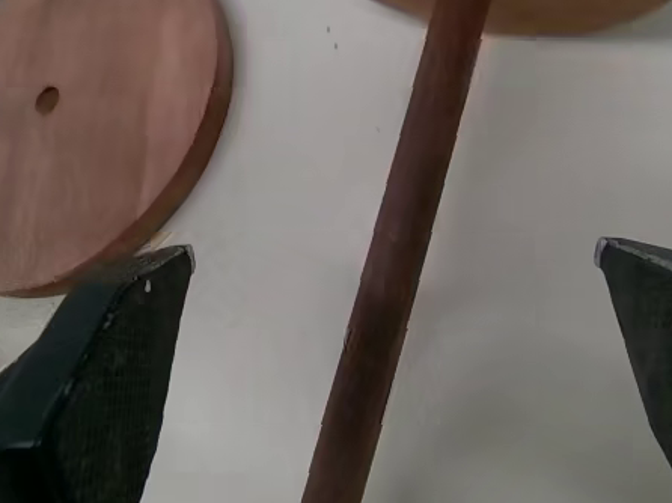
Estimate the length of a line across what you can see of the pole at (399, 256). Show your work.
Physical size ≈ 1.1 cm
Edges: (369, 249), (422, 263)
Size in the image = √((422 − 369)² + (263 − 249)²) = 55 px
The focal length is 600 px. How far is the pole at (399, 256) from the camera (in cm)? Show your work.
Distance from the camera = focal length × physical size / size in the image = 600 × 1.1 / 55 = 12.0 cm
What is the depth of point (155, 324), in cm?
8.4
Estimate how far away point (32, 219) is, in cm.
20.3
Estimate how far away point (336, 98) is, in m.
0.189
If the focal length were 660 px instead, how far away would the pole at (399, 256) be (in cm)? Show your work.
Distance from the camera = focal length × physical size / size in the image = 660 × 1.1 / 55 = 13.2 cm
